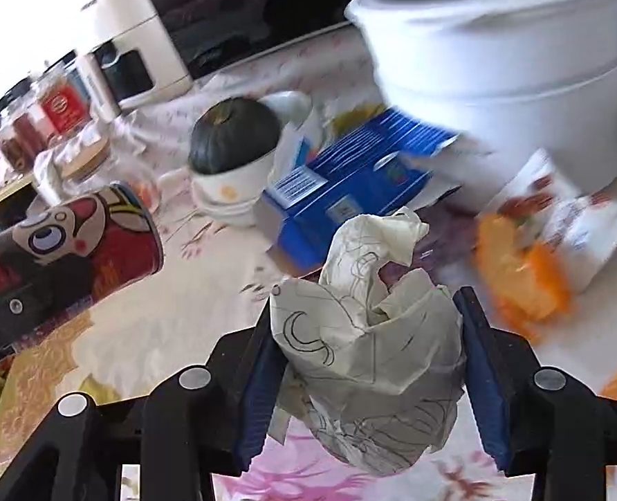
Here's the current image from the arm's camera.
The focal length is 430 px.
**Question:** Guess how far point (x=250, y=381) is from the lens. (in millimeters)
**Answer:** 84 millimeters

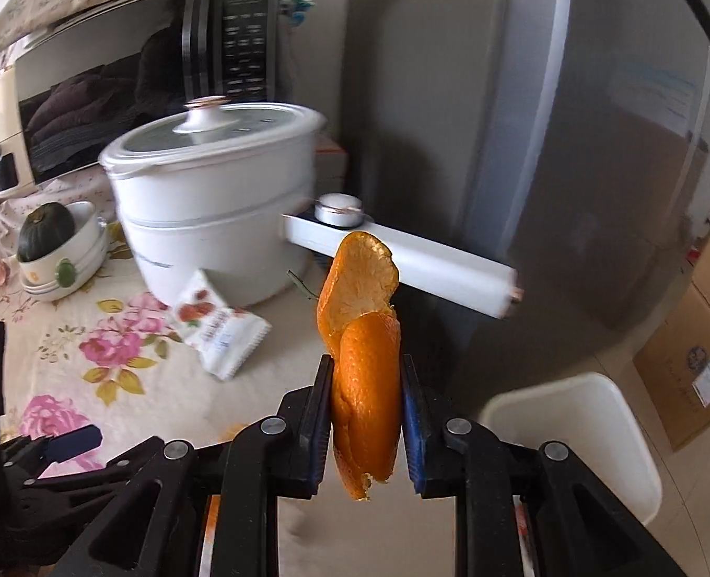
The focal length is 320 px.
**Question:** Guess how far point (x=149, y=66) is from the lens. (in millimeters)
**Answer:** 301 millimeters

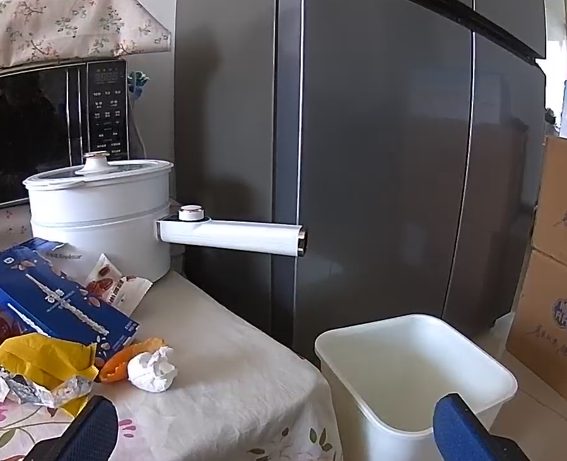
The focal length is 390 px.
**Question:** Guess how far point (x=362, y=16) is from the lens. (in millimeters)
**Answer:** 511 millimeters

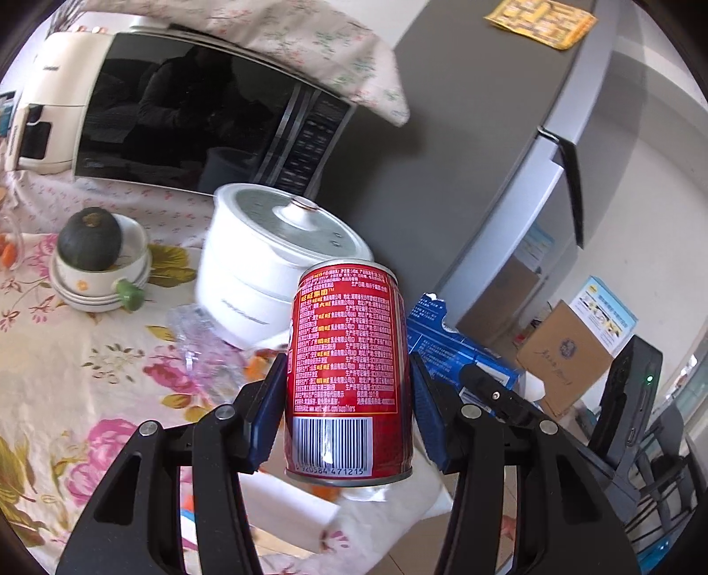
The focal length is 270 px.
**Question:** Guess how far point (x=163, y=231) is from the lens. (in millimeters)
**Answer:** 427 millimeters

